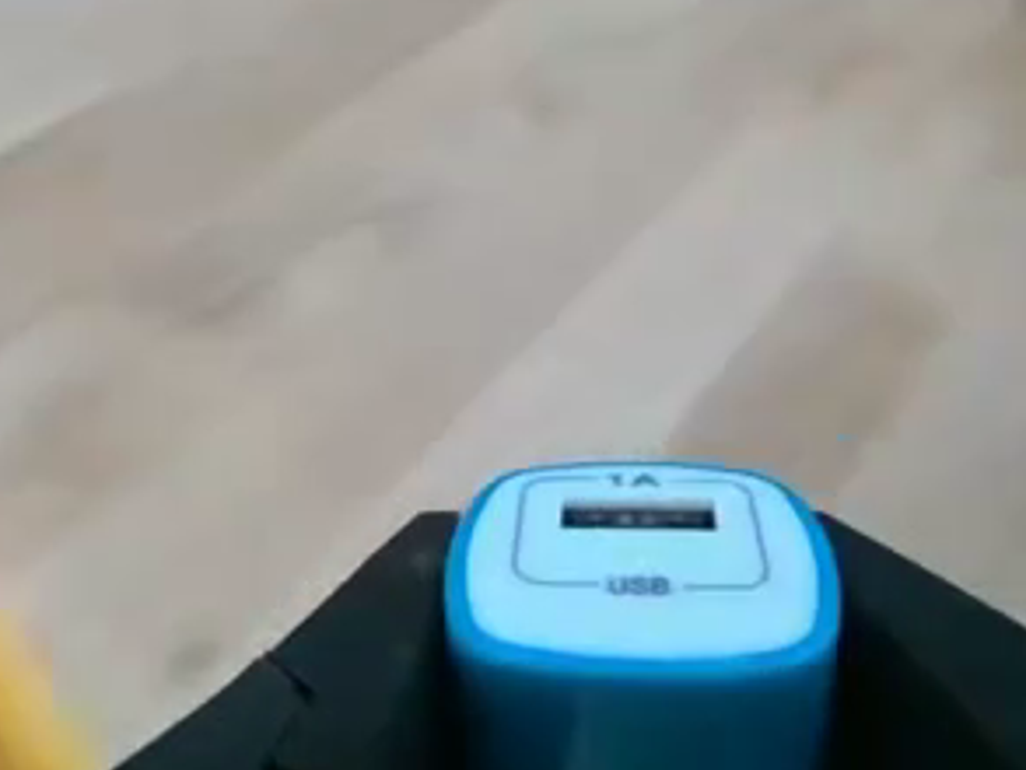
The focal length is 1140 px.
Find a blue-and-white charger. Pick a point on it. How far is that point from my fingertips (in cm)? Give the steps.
Where the fingertips would meet: pixel (615, 553), depth ~ 11.0 cm
Blue-and-white charger: pixel (639, 659), depth ~ 7.4 cm
Forward = object depth - fingertip depth = 7.4 - 11.0 = -3.6 cm
Right of the fingertips ~ -0.2 cm
Down from the fingertips ~ 0.1 cm
Distance = sqrt(forward**2 + right**2 + down**2) = sqrt((-3.6)**2 + (-0.2)**2 + 0.1**2) = 3.6 cm
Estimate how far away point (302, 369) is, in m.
0.296
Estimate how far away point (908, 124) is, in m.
0.424
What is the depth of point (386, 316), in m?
0.312
